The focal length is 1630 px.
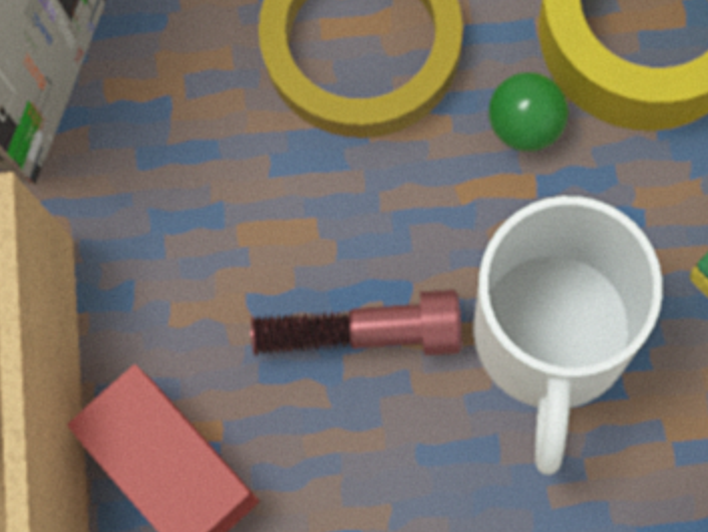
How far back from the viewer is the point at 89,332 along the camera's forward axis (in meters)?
0.811

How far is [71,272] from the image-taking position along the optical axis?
810 mm

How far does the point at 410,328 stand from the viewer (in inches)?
30.65

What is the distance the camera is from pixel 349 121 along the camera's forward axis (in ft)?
2.634

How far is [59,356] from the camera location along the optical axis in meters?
0.762

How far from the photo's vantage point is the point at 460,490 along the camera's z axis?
78.5 cm

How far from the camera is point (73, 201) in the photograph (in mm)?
826

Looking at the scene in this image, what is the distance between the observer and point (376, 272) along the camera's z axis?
31.91 inches
